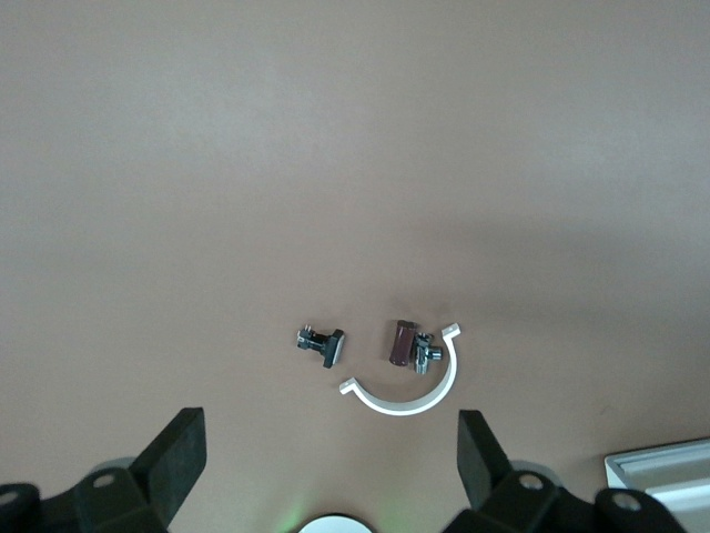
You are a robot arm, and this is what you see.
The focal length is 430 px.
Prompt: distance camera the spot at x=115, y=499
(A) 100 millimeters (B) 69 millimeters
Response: (A)

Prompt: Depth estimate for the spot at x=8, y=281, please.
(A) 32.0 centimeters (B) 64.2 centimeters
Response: (B)

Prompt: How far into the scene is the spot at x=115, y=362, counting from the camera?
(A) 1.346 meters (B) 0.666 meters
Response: (B)

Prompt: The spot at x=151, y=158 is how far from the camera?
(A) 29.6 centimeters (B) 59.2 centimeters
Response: (B)

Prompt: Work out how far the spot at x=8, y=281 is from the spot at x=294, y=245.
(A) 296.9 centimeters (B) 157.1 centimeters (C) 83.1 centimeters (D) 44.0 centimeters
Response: (D)

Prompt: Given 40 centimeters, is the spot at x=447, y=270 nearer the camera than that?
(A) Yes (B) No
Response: (B)

